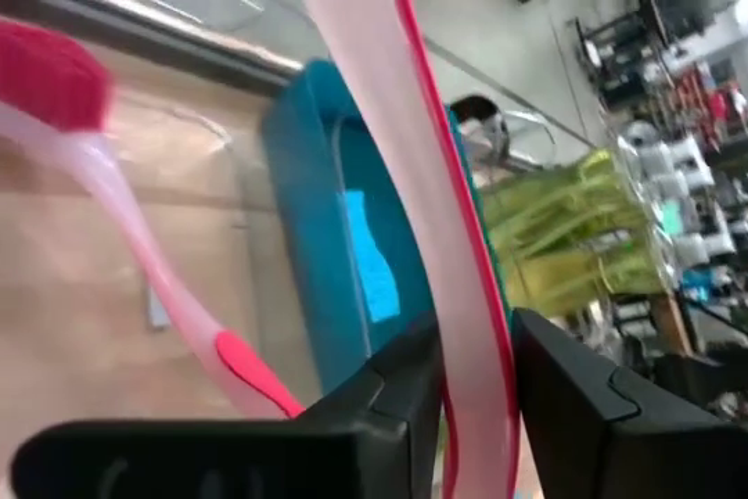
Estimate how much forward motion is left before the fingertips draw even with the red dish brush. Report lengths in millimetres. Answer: Around 98 mm to go.
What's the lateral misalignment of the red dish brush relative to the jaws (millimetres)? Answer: Looks like 170 mm left.
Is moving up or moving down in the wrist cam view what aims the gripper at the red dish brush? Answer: The answer is up.
